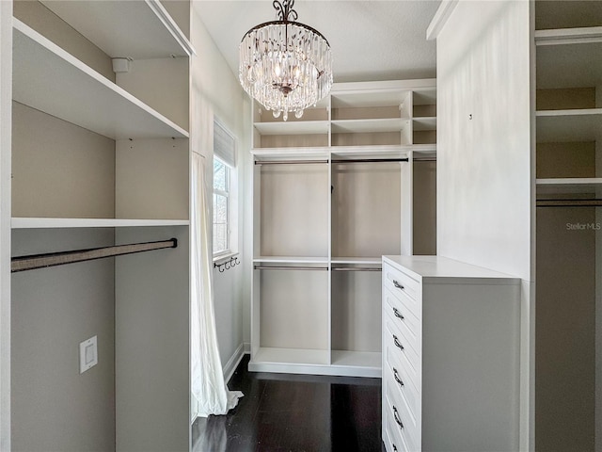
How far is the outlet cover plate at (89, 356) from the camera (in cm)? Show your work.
Opposite edges: (96, 335), (80, 373)
True size: about 15.9 cm
Apparent size = sqrt((96 - 80)^2 + (373 - 335)^2) = 41 px
Focal length: about 310 px
Distance = focal length * true size / apparent size = 310 * 15.9 / 41 = 120.2 cm
